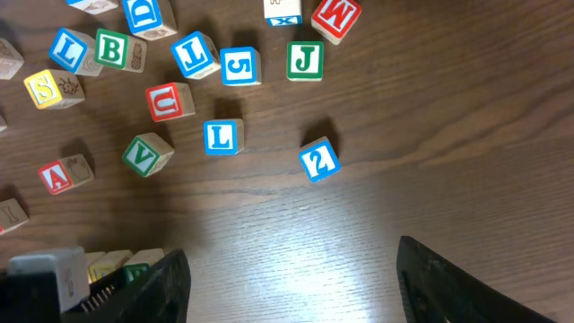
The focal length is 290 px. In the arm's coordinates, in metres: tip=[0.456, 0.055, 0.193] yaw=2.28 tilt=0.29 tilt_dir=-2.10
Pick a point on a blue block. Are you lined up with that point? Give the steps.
Blue block: at (317, 157)
Going straight down, the gripper lands at: (303, 170)
Offset right in the image ≈ 0.013 m
Offset up in the image ≈ 0.012 m
Image right, in the arm's axes = (cos(yaw), sin(yaw)) = (cos(2.28), sin(2.28)) = (-0.651, 0.759)
Image up, in the arm's axes = (-sin(yaw), cos(yaw)) = (-0.759, -0.651)
Move = offset right × image right + offset up × image up = 0.013 × (-0.651, 0.759) + 0.012 × (-0.759, -0.651) = (-0.018, 0.002) m
New position = tip + move = (0.456, 0.055) + (-0.018, 0.002) = (0.438, 0.057) m
Distance to move = √((-0.018)² + 0.002²) = 0.018 m
Lined up (within 0.02 m)? 0.018 < 0.02, so yes
